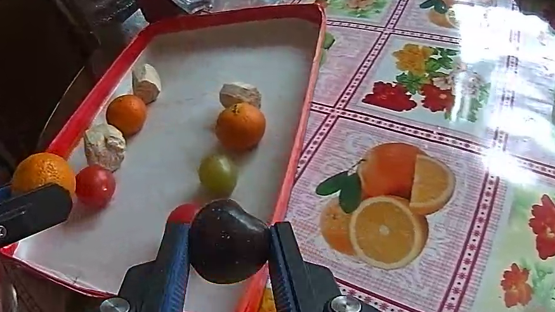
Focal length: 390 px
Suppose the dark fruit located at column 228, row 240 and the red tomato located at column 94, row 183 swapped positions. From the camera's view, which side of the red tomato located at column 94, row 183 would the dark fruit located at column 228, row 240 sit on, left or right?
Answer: Left.
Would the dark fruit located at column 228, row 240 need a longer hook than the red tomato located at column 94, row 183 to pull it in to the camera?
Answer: No.
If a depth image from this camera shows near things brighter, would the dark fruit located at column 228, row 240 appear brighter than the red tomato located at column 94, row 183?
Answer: Yes.
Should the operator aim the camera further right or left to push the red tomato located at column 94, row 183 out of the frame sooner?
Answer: Right.
